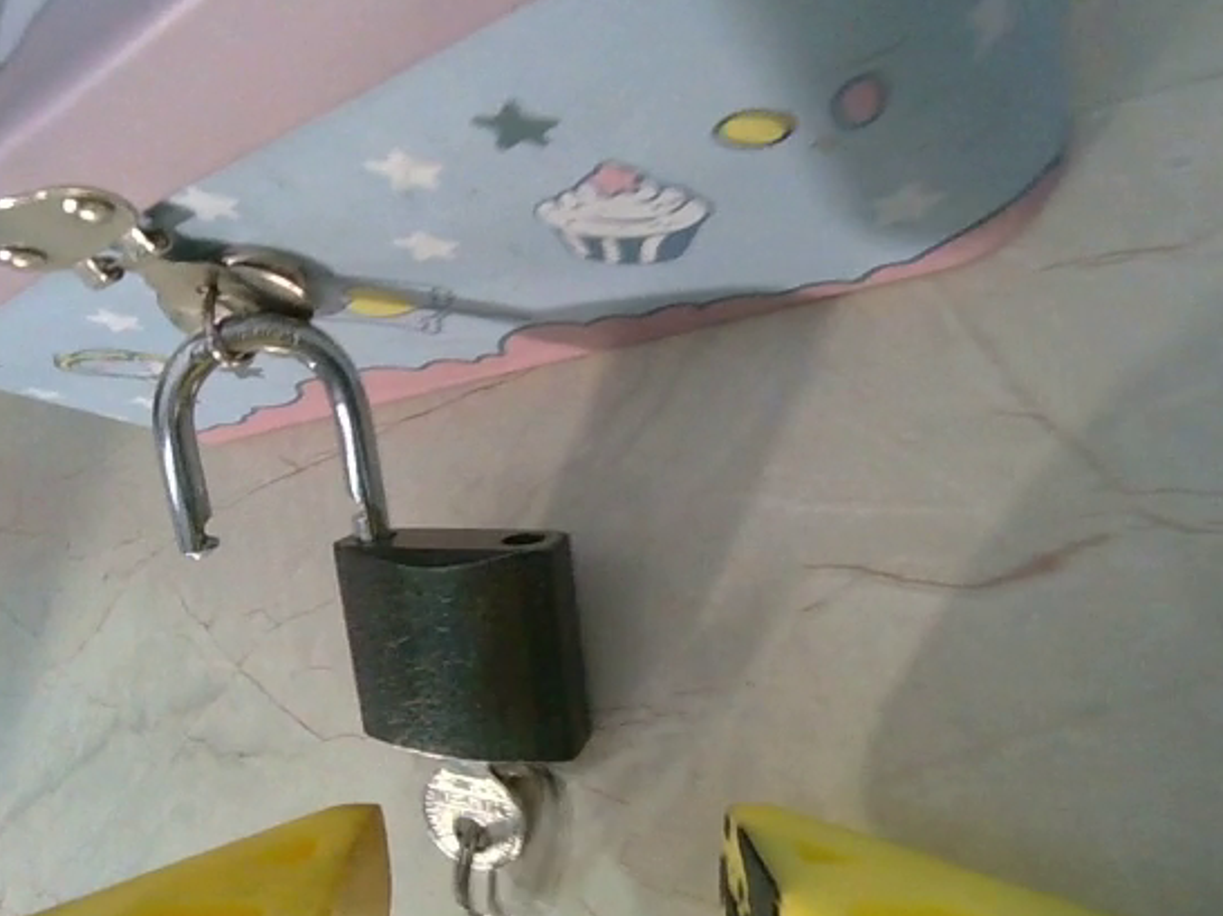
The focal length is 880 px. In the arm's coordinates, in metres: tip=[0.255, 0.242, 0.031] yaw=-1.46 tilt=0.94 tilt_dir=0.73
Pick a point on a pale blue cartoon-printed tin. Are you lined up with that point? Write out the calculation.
Pale blue cartoon-printed tin: at (729, 113)
Going straight down, the gripper lands at: (655, 835)
Gap right in the image ~ 0.035 m
Gap up in the image ~ 0.062 m
Image right, in the arm's axes = (cos(yaw), sin(yaw)) = (cos(-1.46), sin(-1.46)) = (0.111, -0.994)
Image up, in the arm's axes = (-sin(yaw), cos(yaw)) = (0.994, 0.111)
Move = gap right * image right + gap up * image up = 0.035 * (0.111, -0.994) + 0.062 * (0.994, 0.111) = (0.066, -0.028) m
New position = tip + move = (0.255, 0.242) + (0.066, -0.028) = (0.321, 0.214) m
Length of the move = sqrt(0.066**2 + (-0.028)**2) = 0.072 m
Lined up (within 0.02 m)? 0.072 >= 0.02, so no
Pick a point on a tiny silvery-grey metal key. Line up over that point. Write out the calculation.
Tiny silvery-grey metal key: at (484, 840)
Going straight down, the gripper lands at: (655, 835)
Gap right in the image ~ -0.026 m
Gap up in the image ~ -0.002 m
Image right, in the arm's axes = (cos(yaw), sin(yaw)) = (cos(-1.46), sin(-1.46)) = (0.111, -0.994)
Image up, in the arm's axes = (-sin(yaw), cos(yaw)) = (0.994, 0.111)
Move = gap right * image right + gap up * image up = -0.026 * (0.111, -0.994) + (-0.002) * (0.994, 0.111) = (-0.005, 0.026) m
New position = tip + move = (0.255, 0.242) + (-0.005, 0.026) = (0.250, 0.268) m
Length of the move = sqrt((-0.005)**2 + 0.026**2) = 0.026 m
Lined up before moving (within 0.02 m)? 0.026 >= 0.02, so no
